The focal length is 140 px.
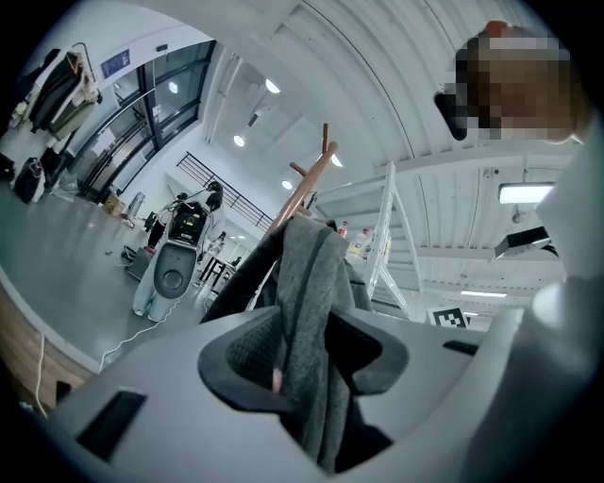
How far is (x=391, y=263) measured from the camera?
1.28 metres

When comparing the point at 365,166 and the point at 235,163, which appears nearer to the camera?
the point at 365,166

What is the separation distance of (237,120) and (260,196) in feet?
8.73

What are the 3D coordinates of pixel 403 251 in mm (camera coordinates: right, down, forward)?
(827, 87, 1007)

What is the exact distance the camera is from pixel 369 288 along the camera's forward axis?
385 mm

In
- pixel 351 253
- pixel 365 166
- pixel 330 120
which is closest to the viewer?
pixel 351 253

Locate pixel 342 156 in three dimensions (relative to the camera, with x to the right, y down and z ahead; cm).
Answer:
(49.3, -102.7, 153.8)

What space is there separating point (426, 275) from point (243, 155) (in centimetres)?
669.4

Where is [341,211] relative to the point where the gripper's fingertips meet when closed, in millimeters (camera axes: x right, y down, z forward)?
(271, -257, 857)

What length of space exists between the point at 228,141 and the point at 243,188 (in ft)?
5.56

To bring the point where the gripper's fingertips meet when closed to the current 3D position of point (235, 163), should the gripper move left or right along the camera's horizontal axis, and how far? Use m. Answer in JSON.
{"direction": "left", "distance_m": 2.320}

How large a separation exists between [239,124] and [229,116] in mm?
378

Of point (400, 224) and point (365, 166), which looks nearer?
point (400, 224)

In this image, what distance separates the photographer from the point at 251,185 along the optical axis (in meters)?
4.82

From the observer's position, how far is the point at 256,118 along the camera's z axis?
2.80 m

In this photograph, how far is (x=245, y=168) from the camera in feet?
15.23

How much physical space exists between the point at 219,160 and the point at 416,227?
566.4 cm

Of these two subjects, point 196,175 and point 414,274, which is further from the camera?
point 196,175

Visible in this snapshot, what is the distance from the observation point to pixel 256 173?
4867mm

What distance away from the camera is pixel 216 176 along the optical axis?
403.4 cm

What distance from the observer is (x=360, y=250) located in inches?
21.78

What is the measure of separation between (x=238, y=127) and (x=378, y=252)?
494.1cm

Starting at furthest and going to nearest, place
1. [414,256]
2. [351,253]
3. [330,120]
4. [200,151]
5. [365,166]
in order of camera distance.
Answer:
[200,151], [365,166], [330,120], [414,256], [351,253]

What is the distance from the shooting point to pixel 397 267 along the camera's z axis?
1280 millimetres

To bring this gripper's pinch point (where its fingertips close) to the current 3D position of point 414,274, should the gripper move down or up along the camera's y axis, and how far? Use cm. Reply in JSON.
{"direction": "down", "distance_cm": 30.3}

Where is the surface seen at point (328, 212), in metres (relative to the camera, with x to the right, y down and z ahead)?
(0.206, -0.210, 1.040)

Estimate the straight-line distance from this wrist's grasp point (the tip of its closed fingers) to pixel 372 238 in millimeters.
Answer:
551
